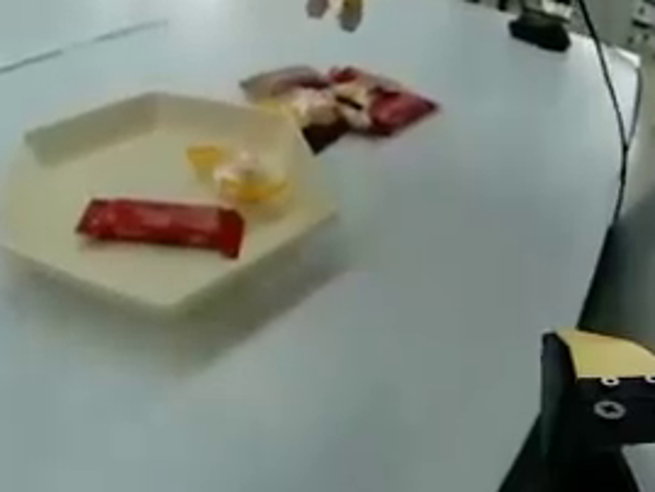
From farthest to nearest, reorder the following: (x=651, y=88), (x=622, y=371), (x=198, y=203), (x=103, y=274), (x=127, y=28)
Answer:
1. (x=651, y=88)
2. (x=127, y=28)
3. (x=198, y=203)
4. (x=103, y=274)
5. (x=622, y=371)

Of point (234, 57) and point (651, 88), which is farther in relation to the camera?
point (651, 88)

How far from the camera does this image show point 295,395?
0.768ft

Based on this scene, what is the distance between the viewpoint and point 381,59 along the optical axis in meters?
0.554

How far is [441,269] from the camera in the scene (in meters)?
0.307

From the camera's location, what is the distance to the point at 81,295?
25.8 cm

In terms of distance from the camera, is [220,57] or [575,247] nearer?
[575,247]

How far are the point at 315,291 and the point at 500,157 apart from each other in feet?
0.724

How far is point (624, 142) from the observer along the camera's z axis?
442mm

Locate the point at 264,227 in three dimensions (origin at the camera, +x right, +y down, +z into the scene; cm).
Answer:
(-3.8, -1.1, 31.3)

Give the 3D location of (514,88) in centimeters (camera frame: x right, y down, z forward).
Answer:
(21.3, -16.2, 52.9)

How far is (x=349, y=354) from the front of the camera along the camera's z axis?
0.255 m

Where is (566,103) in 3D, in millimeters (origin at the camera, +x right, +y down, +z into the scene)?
(269, -140, 513)

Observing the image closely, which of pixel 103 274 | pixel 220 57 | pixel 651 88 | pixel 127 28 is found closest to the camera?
pixel 103 274

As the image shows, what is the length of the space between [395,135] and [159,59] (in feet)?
0.906

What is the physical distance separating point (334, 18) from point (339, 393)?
57.6 centimetres

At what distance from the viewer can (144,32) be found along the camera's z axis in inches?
22.66

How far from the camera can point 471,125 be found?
0.450m

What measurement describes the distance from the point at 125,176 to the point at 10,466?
21.8 cm

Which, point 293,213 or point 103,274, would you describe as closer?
point 103,274

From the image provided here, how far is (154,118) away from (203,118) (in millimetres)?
41

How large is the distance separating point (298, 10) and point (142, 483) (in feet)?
2.170

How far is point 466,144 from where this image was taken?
0.424 m
